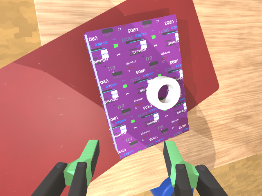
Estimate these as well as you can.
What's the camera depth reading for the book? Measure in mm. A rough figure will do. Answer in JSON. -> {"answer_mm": 292}
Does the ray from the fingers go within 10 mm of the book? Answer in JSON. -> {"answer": false}
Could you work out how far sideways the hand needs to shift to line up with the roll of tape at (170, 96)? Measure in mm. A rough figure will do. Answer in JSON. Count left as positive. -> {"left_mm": -65}
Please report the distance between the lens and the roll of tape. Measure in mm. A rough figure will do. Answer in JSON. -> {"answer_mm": 315}
